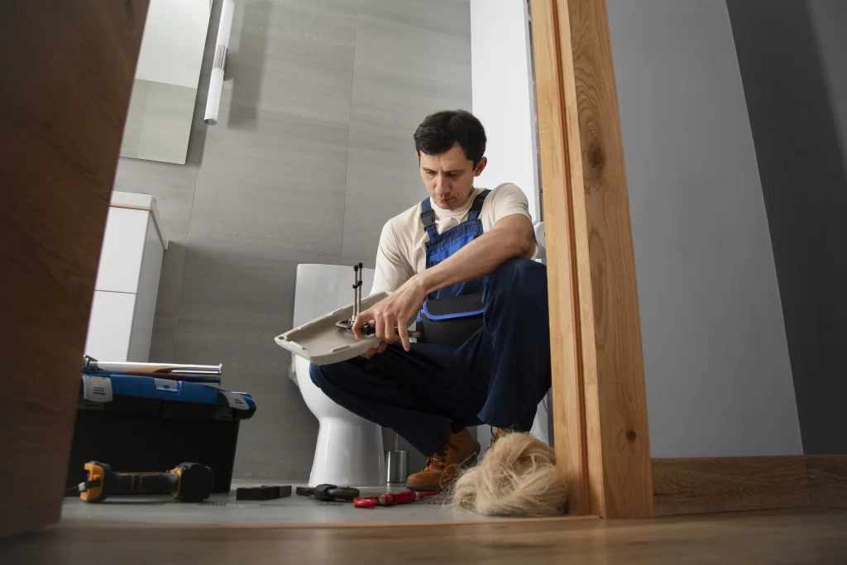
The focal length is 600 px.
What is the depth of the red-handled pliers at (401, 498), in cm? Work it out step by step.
Edge pixels: (353, 504), (439, 492)
Physical size parallel to the image plane ≈ 12.4 cm
Size in the image = sqrt((439 - 353)^2 + (504 - 492)^2) = 87 px
Distance from the camera = focal length * physical size / size in the image = 600 * 12.4 / 87 = 85.5 cm
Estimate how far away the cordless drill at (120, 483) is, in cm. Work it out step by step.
Edge pixels: (67, 490), (212, 490)
Physical size parallel to the image plane ≈ 18.4 cm
Size in the image = 212 - 67 = 145 px
Distance from the camera = focal length * physical size / size in the image = 600 * 18.4 / 145 = 76.1 cm
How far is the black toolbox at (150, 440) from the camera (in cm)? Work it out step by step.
Edge pixels: (78, 398), (255, 412)
Physical size parallel to the image plane ≈ 28.6 cm
Size in the image = sqrt((255 - 78)^2 + (412 - 398)^2) = 178 px
Distance from the camera = focal length * physical size / size in the image = 600 * 28.6 / 178 = 96.4 cm
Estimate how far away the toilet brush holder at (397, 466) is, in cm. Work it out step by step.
Edge pixels: (396, 449), (396, 483)
Physical size parallel to the image plane ≈ 10.2 cm
Size in the image = 483 - 449 = 34 px
Distance from the camera = focal length * physical size / size in the image = 600 * 10.2 / 34 = 180.0 cm
